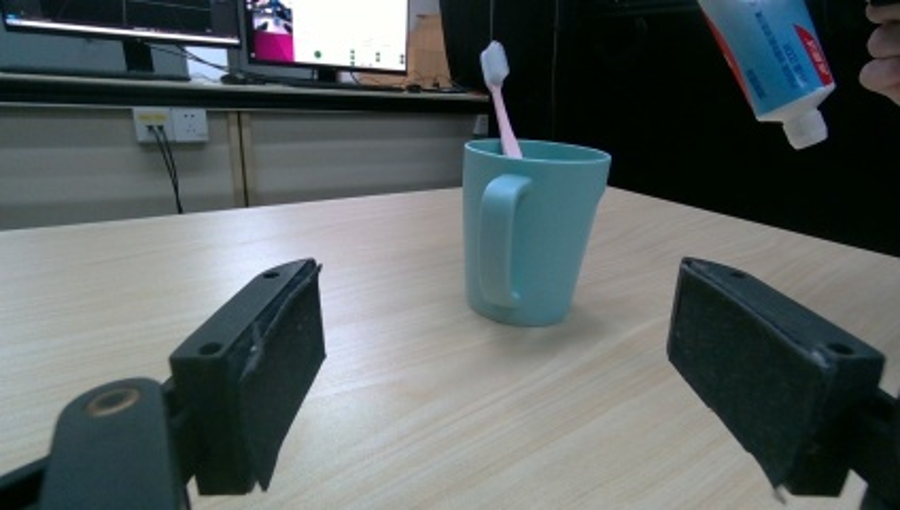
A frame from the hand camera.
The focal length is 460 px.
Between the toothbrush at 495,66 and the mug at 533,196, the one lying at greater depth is the toothbrush.
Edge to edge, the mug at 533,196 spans 73 mm.
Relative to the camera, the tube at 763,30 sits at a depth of 243 mm.
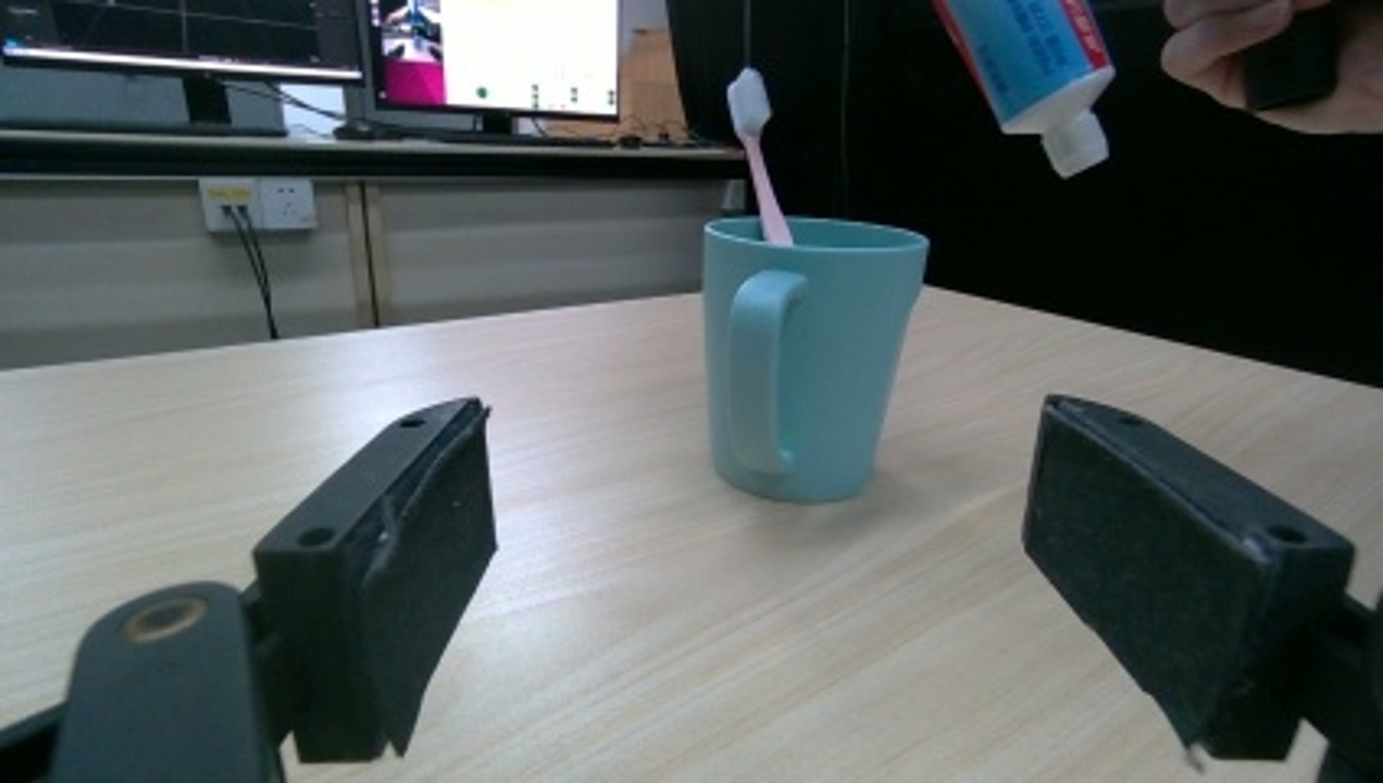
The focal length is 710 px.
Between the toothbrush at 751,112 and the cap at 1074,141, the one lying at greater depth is the toothbrush.
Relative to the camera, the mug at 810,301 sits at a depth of 241 mm.
